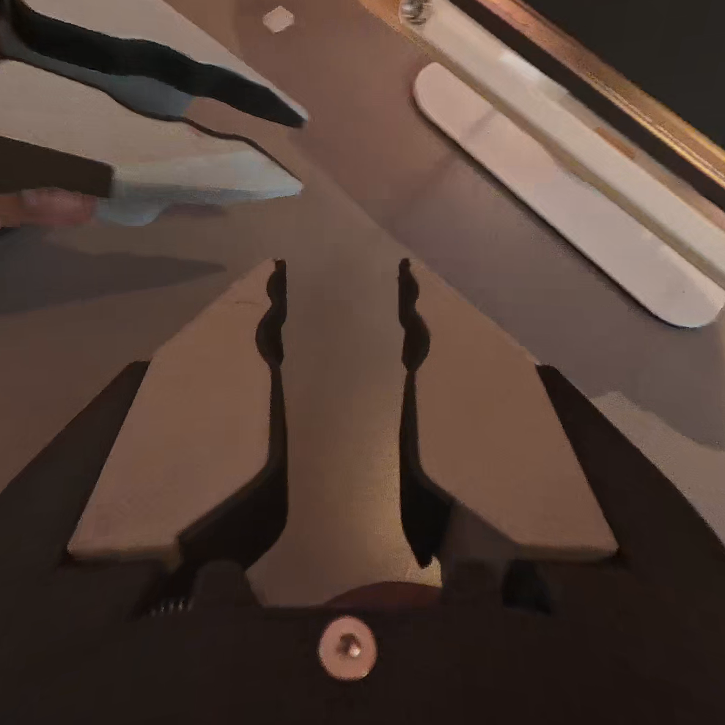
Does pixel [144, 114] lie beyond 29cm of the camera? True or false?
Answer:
False.
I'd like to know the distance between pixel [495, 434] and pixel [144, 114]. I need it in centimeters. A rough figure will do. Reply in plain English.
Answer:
Looks like 13cm.
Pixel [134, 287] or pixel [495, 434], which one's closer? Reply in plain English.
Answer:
That's pixel [495, 434].
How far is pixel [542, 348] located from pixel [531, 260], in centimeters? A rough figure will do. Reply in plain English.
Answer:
My estimate is 5cm.
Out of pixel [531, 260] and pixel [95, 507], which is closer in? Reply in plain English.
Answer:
Pixel [95, 507], by the look of it.
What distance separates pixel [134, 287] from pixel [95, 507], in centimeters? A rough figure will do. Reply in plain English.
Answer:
roughly 18cm
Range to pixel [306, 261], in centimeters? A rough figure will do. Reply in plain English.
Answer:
Around 24cm.
